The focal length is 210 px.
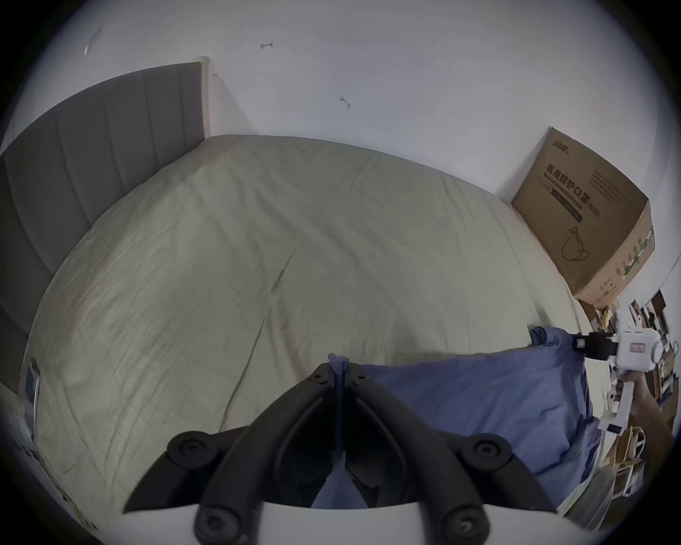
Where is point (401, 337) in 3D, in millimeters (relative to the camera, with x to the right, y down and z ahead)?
(74, 79, 239)

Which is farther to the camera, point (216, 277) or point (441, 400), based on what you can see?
point (216, 277)

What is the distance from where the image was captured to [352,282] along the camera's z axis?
0.281 m

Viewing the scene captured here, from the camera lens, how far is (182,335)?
187 millimetres

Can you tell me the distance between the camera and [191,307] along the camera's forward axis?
212 millimetres

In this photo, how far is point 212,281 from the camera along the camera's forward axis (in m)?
0.240

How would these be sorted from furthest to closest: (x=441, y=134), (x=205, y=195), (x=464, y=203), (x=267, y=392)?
1. (x=441, y=134)
2. (x=464, y=203)
3. (x=205, y=195)
4. (x=267, y=392)

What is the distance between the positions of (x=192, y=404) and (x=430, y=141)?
1.018m

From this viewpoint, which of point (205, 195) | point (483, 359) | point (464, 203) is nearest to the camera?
point (483, 359)

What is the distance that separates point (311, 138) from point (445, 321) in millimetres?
833

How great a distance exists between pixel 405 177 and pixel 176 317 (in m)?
0.661

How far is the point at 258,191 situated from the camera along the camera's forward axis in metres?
0.394

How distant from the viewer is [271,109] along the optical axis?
645 millimetres

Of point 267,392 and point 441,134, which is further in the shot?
point 441,134

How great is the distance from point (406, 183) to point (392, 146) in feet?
1.048

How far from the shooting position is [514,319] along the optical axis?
293 mm

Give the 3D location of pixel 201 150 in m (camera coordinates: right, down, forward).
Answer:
(-0.497, -0.439, 0.554)

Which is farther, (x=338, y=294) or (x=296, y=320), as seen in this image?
(x=338, y=294)

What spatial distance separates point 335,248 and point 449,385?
247 millimetres

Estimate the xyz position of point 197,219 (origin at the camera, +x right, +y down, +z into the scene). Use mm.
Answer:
(-257, -96, 311)

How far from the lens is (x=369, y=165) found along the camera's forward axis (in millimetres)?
597

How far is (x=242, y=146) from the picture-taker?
0.587m

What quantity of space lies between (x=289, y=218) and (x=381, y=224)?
0.558 feet
